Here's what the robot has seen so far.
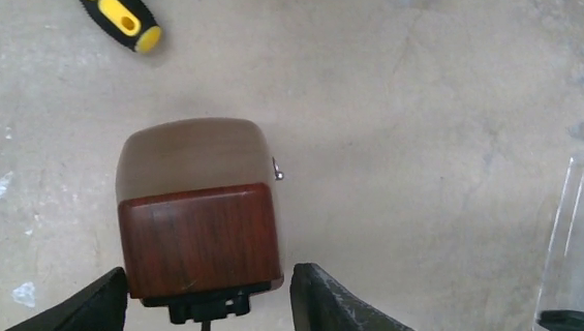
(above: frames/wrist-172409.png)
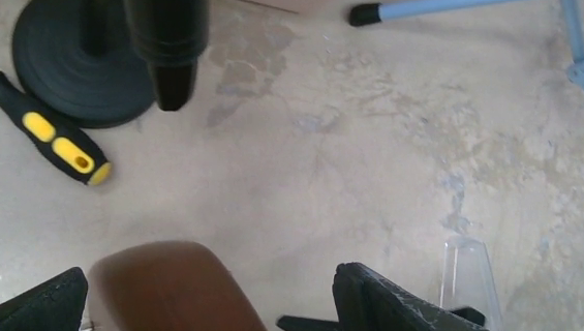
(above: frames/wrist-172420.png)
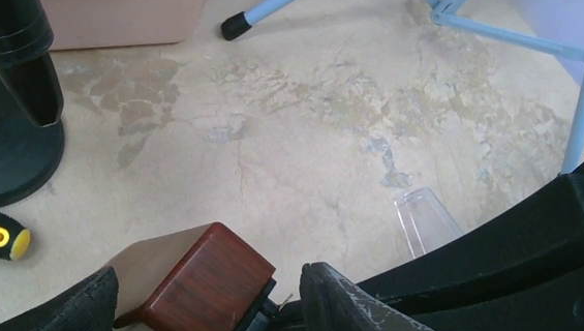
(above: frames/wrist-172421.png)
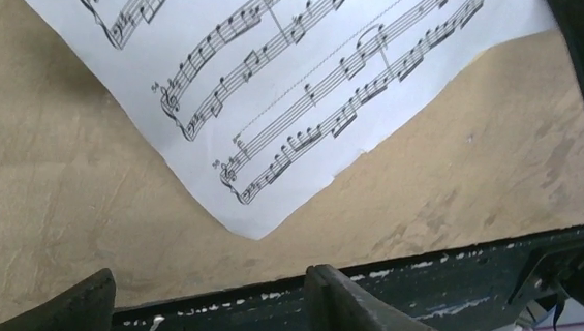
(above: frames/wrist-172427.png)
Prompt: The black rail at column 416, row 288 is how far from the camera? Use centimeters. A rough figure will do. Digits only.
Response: 37

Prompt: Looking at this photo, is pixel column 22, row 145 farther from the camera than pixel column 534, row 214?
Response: no

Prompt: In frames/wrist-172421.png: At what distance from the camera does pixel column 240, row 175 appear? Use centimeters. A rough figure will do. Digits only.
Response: 37

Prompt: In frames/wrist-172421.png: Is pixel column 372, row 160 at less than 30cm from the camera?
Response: no

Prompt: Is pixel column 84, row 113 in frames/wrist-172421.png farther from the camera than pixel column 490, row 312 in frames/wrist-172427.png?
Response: no

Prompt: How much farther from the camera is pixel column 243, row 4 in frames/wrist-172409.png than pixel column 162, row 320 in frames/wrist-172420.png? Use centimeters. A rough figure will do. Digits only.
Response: 15

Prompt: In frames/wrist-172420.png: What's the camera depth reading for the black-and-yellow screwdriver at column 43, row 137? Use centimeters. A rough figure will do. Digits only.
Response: 27

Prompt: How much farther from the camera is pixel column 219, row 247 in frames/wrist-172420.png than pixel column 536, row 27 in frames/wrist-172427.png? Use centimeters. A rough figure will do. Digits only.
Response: 8

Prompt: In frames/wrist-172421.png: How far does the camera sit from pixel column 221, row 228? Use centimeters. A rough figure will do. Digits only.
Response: 13

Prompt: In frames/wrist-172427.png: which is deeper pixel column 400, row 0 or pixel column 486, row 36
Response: pixel column 486, row 36

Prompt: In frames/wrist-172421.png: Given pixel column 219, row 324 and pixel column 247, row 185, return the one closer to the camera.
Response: pixel column 219, row 324

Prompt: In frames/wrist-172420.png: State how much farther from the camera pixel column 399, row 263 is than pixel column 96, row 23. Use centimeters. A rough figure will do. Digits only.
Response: 14

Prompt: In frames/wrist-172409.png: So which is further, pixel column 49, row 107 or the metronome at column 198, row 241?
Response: pixel column 49, row 107

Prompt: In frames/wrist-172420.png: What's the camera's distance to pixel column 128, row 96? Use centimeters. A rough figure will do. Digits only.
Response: 31

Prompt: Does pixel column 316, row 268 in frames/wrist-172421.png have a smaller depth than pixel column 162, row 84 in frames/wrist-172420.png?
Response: yes

